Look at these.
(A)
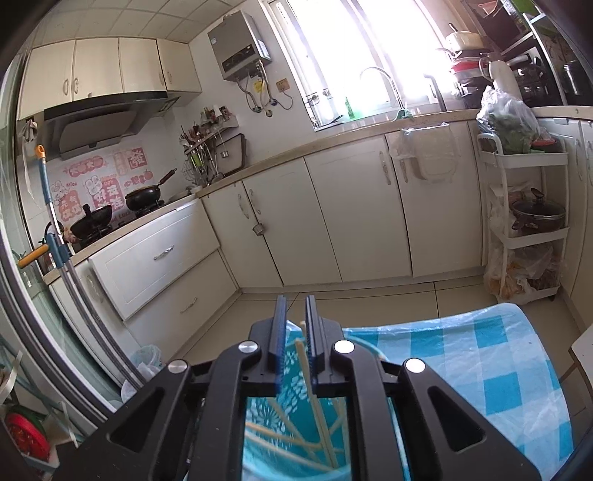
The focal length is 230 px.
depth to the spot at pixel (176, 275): 109.2 cm.
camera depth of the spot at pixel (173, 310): 105.7 cm.
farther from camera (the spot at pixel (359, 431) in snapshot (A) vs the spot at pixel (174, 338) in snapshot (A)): The spot at pixel (174, 338) in snapshot (A).
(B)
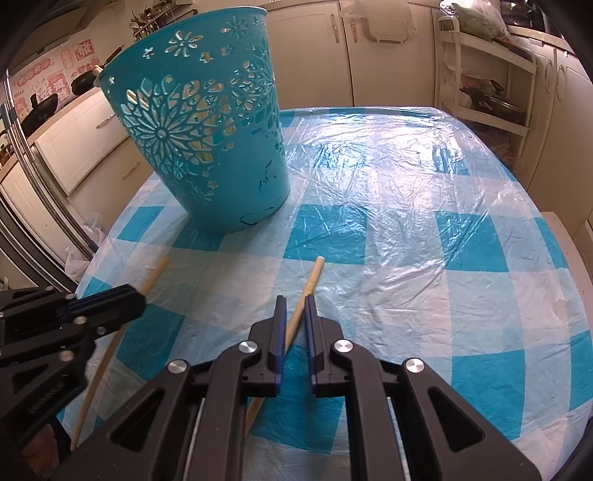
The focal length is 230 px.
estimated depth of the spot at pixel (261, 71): 10.9 cm.
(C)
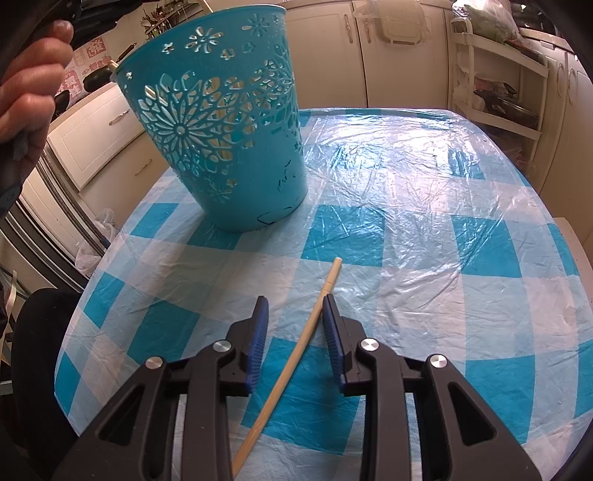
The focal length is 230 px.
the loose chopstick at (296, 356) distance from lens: 11.3 cm.
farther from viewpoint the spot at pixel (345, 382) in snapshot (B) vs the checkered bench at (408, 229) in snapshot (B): The checkered bench at (408, 229) in snapshot (B).
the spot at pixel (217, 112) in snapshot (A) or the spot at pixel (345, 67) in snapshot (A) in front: The spot at pixel (345, 67) in snapshot (A).
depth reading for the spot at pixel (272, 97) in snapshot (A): 134.7 cm.
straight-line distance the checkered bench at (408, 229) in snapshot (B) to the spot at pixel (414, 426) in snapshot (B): 13.1 cm.
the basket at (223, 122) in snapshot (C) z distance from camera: 10.9 cm.
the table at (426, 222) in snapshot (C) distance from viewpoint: 15.0 cm.
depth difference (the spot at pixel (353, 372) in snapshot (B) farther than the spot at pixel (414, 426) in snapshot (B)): 2.1 cm.
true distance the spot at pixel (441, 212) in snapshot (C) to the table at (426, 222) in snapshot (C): 1.9 cm.
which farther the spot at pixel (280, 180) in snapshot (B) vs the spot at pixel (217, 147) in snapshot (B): The spot at pixel (280, 180) in snapshot (B).
